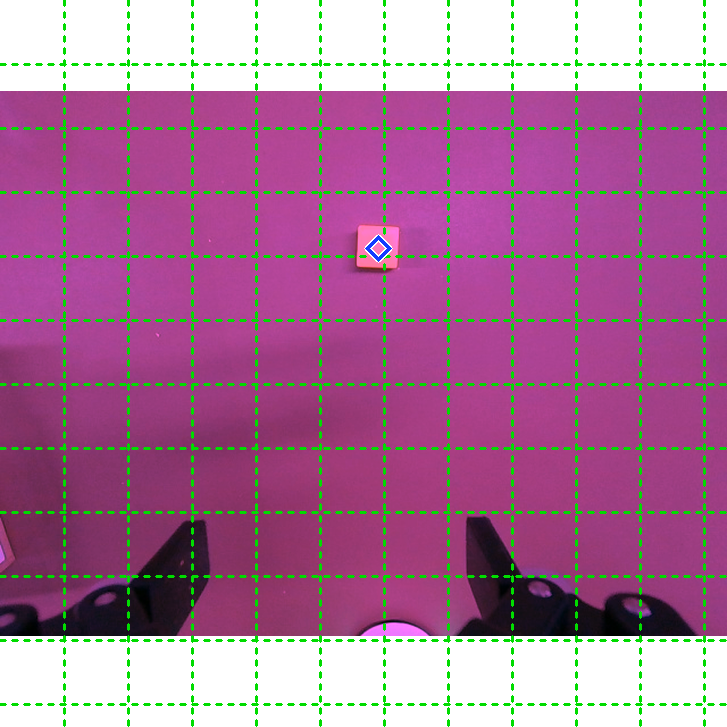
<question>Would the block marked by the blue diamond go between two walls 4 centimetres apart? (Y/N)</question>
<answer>N</answer>
